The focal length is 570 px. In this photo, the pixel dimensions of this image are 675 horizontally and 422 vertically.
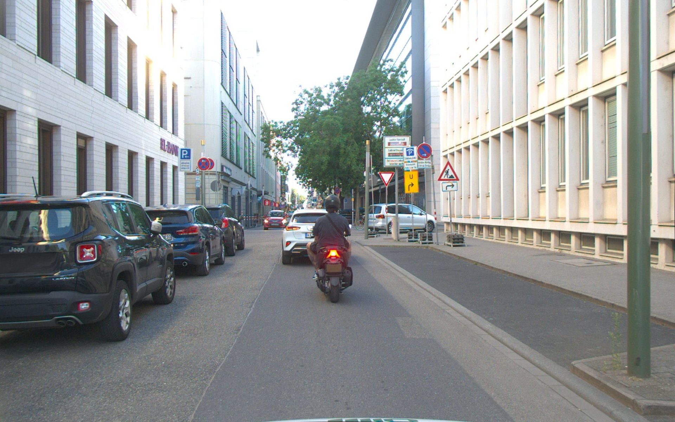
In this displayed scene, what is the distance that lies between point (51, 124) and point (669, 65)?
48.3 ft

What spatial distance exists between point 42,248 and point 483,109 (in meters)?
19.8

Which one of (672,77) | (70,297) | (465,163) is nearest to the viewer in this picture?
(70,297)

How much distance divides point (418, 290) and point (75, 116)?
1136cm

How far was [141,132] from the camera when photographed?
75.3 feet

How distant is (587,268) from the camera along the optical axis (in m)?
12.4

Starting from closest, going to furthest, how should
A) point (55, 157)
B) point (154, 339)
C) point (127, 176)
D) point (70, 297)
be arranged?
point (70, 297) → point (154, 339) → point (55, 157) → point (127, 176)

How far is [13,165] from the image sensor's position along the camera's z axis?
42.9 feet

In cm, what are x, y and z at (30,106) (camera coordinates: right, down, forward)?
(-752, -231, 1366)

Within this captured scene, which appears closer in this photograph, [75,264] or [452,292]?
[75,264]

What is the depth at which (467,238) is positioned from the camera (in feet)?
79.9

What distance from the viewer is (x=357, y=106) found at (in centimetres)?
4309

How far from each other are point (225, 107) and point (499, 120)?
99.3ft

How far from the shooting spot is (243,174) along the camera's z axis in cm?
6117

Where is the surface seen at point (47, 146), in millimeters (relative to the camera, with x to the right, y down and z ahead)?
(-7990, -1572, 15343)

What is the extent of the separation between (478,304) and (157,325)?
4.88 m

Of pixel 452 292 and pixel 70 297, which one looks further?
pixel 452 292

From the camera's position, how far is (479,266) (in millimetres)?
14704

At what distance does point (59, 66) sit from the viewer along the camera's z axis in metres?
15.4

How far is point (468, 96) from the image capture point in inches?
1015

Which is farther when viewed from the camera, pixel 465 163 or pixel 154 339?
pixel 465 163

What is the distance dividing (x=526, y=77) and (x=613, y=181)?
21.6ft

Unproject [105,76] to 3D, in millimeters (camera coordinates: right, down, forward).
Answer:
(-7897, -4152, 18891)
